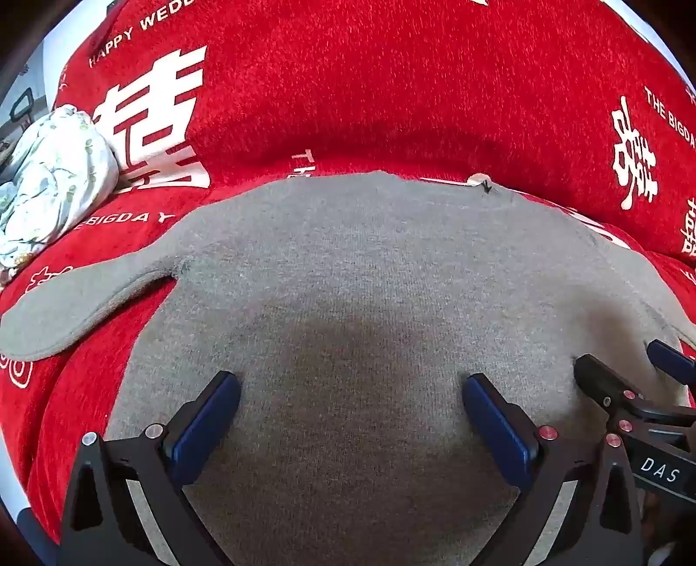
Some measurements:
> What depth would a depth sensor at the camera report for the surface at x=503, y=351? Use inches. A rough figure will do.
about 5 inches
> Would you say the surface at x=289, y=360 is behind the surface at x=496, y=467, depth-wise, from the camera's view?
yes
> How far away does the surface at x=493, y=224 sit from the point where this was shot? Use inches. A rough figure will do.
about 8 inches
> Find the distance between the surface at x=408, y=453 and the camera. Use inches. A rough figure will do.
about 4 inches
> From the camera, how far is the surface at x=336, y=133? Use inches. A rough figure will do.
about 12 inches
